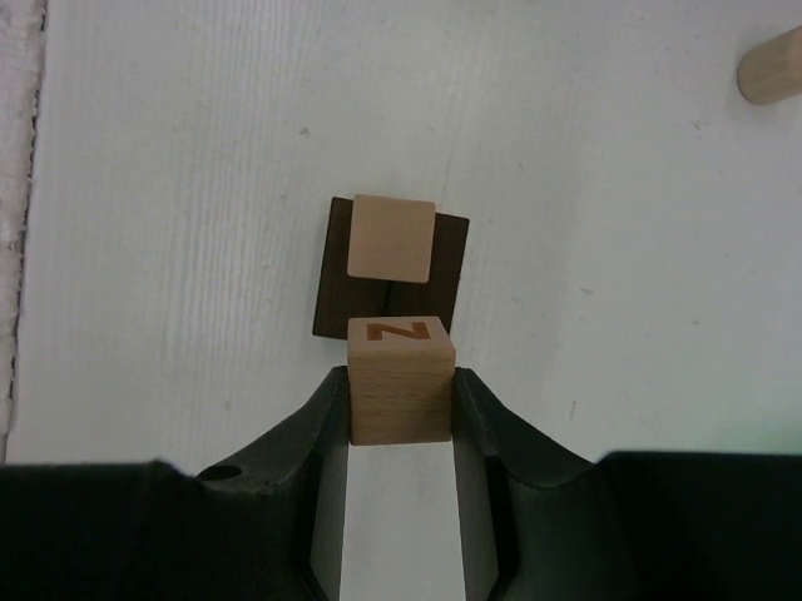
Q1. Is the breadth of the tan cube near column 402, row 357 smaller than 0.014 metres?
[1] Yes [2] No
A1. [2] No

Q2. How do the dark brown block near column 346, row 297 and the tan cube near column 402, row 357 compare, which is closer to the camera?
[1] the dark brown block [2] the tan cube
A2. [2] the tan cube

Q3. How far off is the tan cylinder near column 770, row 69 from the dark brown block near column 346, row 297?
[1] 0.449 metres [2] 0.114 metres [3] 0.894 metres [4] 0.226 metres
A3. [4] 0.226 metres

